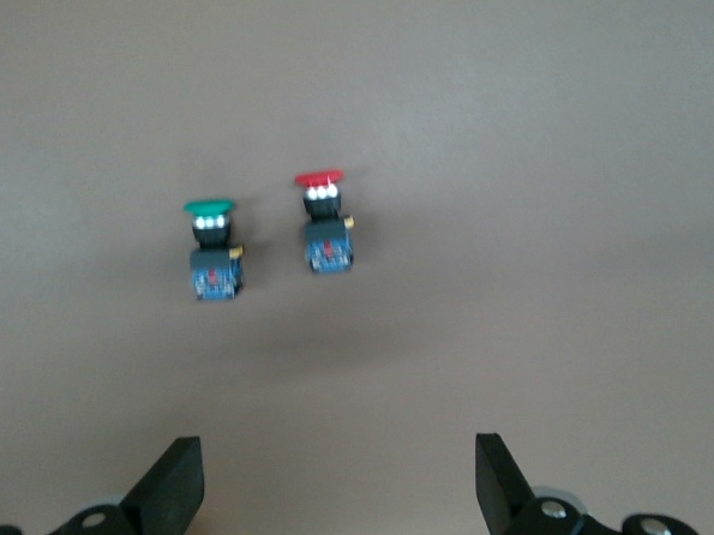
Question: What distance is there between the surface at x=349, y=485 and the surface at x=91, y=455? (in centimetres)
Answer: 25

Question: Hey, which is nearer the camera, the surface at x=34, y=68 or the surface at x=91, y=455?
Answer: surface at x=34, y=68

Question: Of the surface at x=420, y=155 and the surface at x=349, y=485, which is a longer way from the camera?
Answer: surface at x=349, y=485

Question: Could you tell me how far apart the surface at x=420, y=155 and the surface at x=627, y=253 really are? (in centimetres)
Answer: 20

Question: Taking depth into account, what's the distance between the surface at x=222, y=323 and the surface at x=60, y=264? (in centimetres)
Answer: 15

